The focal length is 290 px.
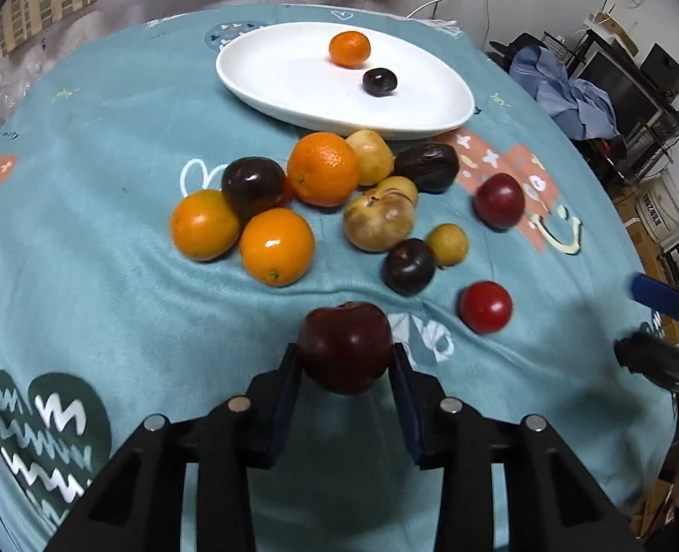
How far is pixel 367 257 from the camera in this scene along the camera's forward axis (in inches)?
6.57

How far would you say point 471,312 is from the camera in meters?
0.15

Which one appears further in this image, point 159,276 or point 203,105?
point 203,105

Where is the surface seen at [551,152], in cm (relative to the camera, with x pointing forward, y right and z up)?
(27.0, 26.8, 15.7)

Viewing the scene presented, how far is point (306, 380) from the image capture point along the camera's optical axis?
134 millimetres

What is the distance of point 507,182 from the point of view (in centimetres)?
17.8

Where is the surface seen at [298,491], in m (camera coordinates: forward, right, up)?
(0.109, -0.020, -0.102)

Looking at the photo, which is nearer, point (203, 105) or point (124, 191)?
point (124, 191)

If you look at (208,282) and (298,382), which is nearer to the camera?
(298,382)

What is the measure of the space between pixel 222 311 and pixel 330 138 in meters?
0.11

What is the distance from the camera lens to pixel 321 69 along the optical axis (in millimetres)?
251

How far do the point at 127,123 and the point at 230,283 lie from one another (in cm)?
19.9

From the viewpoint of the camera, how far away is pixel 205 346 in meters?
0.13

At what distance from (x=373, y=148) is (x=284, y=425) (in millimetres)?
156

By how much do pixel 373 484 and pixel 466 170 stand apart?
9.27 inches

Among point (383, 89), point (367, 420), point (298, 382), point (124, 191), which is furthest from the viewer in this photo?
point (383, 89)

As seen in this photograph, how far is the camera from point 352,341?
0.10 metres

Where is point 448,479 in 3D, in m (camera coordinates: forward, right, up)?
(0.052, 0.025, -0.047)

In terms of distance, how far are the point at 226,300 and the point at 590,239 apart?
1.107 ft

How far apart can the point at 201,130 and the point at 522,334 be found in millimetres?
280

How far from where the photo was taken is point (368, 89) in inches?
9.31

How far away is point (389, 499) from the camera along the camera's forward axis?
0.367 feet

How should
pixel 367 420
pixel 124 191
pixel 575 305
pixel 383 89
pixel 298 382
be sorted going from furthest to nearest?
pixel 383 89
pixel 575 305
pixel 124 191
pixel 367 420
pixel 298 382
